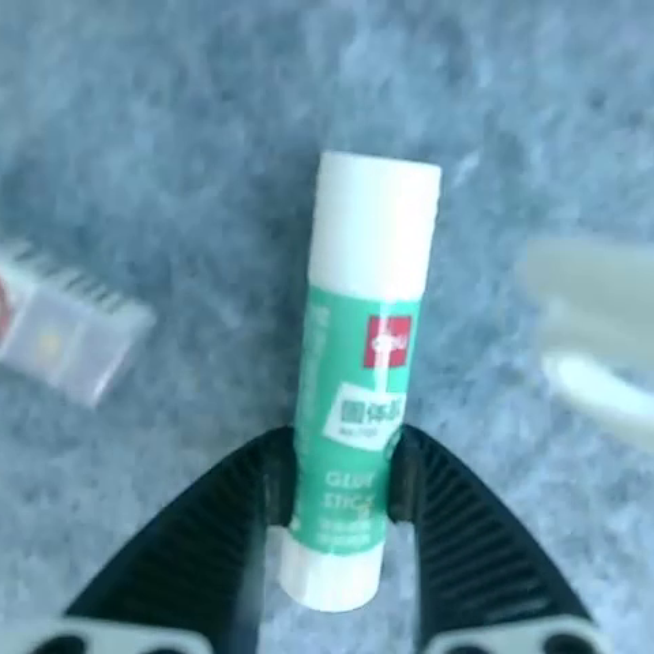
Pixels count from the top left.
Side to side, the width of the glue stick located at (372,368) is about 1.9 cm.
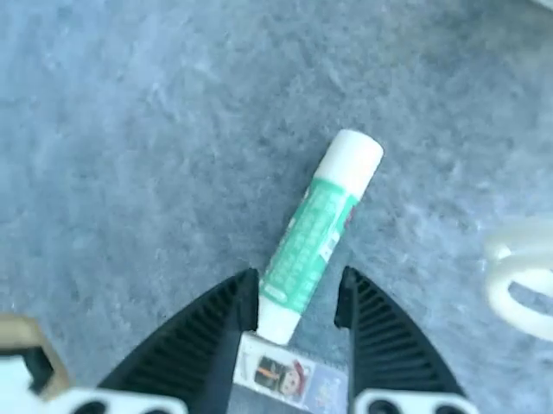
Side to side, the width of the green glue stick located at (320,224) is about 1.9 cm.
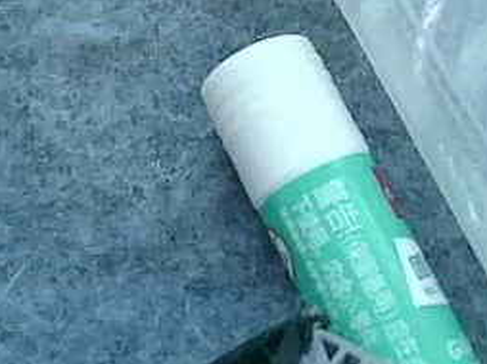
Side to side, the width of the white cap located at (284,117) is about 2.0 cm.
